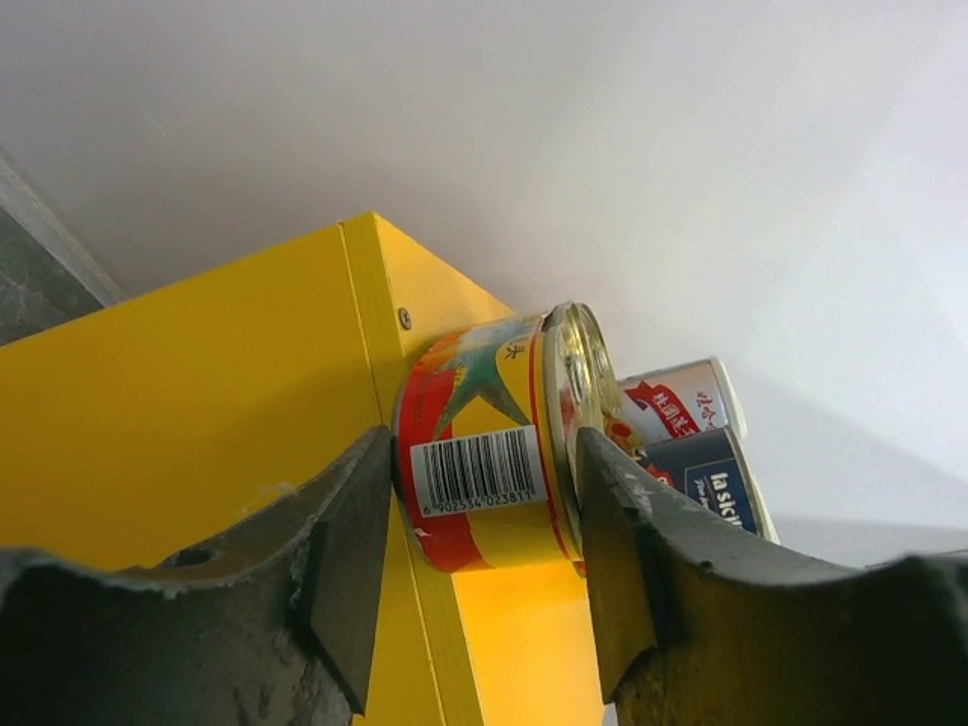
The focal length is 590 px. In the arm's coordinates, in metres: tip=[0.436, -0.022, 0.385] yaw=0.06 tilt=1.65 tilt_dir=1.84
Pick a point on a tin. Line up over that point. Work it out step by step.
Tin: pixel (495, 404)
Spot straight below the gripper: (483, 438)
Gap right in the image ≈ -0.006 m, after correcting for the viewing angle (in raw pixels, the point is right of the landing spot)
Gap up in the image ≈ 0.003 m
Image right, in the arm's axes = (cos(yaw), sin(yaw)) = (cos(0.06), sin(0.06)) = (0.998, 0.060)
Image up, in the arm's axes = (-sin(yaw), cos(yaw)) = (-0.060, 0.998)
Move = gap right · image right + gap up · image up = -0.006 · (0.998, 0.060) + 0.003 · (-0.060, 0.998) = (-0.006, 0.003) m
New position = tip + move = (0.436, -0.022) + (-0.006, 0.003) = (0.430, -0.019) m
Distance to move = √((-0.006)² + 0.003²) = 0.007 m
Lined up before the move (within 0.02 m)? 0.007 < 0.02, so yes
